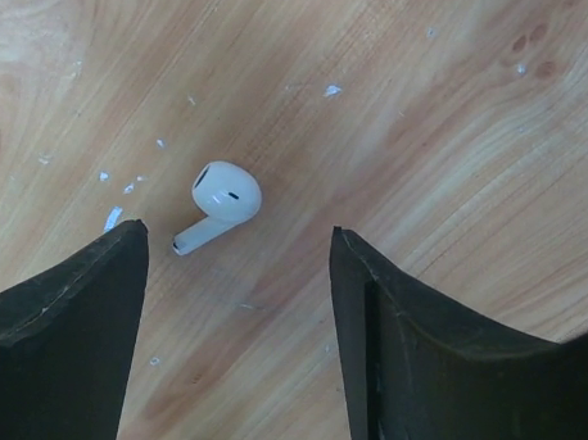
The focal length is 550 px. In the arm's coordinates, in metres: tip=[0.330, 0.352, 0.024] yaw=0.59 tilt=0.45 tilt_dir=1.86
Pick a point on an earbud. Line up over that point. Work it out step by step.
Earbud: at (227, 194)
Where the gripper would land: (233, 228)
Offset right in the image ≈ -0.001 m
Offset up in the image ≈ 0.014 m
Image right, in the arm's axes = (cos(yaw), sin(yaw)) = (cos(0.59), sin(0.59)) = (0.831, 0.556)
Image up, in the arm's axes = (-sin(yaw), cos(yaw)) = (-0.556, 0.831)
Move = offset right × image right + offset up × image up = -0.001 × (0.831, 0.556) + 0.014 × (-0.556, 0.831) = (-0.009, 0.011) m
New position = tip + move = (0.330, 0.352) + (-0.009, 0.011) = (0.321, 0.363) m
Distance to move = √((-0.009)² + 0.011²) = 0.014 m
Lined up already (within 0.02 m)? 0.014 < 0.02, so yes
